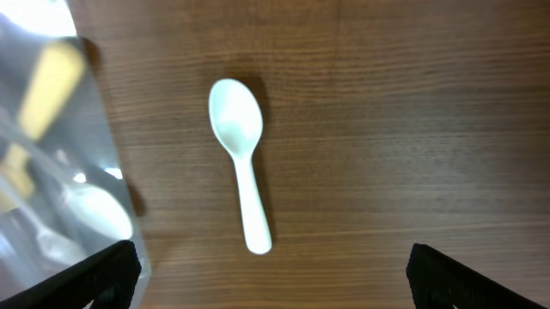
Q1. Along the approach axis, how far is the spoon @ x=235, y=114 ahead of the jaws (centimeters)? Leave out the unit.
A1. 9.7

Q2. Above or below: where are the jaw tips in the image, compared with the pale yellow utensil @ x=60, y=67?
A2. below

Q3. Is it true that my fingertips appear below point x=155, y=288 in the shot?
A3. no

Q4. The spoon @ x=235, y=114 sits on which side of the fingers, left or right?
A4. left

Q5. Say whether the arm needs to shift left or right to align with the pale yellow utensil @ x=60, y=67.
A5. left

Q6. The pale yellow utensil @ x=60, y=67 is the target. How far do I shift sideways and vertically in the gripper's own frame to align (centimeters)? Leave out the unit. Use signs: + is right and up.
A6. -12.3, 5.0

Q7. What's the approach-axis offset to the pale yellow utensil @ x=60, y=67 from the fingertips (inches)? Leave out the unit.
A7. 3.7

